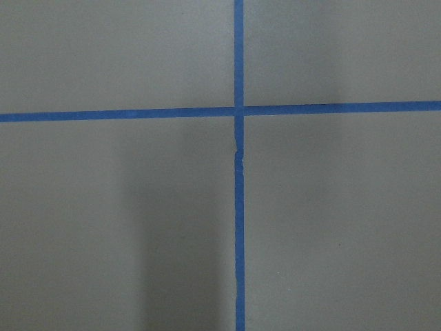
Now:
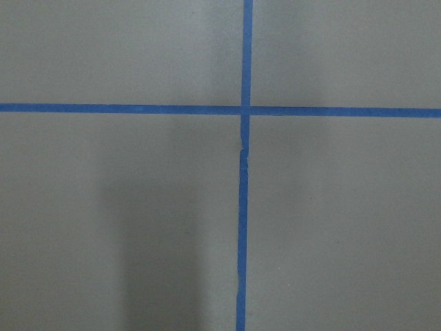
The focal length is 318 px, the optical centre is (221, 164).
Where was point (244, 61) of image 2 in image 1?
[236, 59]
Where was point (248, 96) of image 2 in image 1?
[241, 96]
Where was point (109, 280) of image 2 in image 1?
[108, 285]
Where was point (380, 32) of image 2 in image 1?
[379, 22]
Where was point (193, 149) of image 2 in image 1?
[187, 153]
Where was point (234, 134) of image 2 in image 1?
[228, 136]
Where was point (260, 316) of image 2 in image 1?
[260, 321]
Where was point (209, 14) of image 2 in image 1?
[199, 14]
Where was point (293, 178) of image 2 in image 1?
[290, 179]
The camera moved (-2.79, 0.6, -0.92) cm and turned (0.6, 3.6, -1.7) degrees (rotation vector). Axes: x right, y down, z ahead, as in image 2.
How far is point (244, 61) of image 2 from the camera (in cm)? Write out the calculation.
Match in image 1: (236, 59)
Lens distortion: small
Corrected for the turn = (236, 59) rotated by (-0.6, -3.6, 1.7) degrees = (219, 63)
Parallax in x = 219 - 244 = -25 px
Pixels from centre = 219 - 221 = -2 px
Depth = (focal length * move right - pixels from centre * move ahead) / parallax = (318 * (-2.79) - (-2) * (-0.92)) / (-25) = (-887.22 - 1.84) / (-25) = -889.06 / (-25) = 35.6 cm
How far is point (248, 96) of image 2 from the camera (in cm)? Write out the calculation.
Match in image 1: (241, 96)
Lens distortion: small
Corrected for the turn = (241, 96) rotated by (-0.6, -3.6, 1.7) degrees = (223, 100)
Parallax in x = 223 - 248 = -25 px
Pixels from centre = 223 - 221 = 2 px
Depth = (focal length * move right - pixels from centre * move ahead) / parallax = (318 * (-2.79) - 2 * (-0.92)) / (-25) = (-887.22 - (-1.84)) / (-25) = -885.38 / (-25) = 35.4 cm
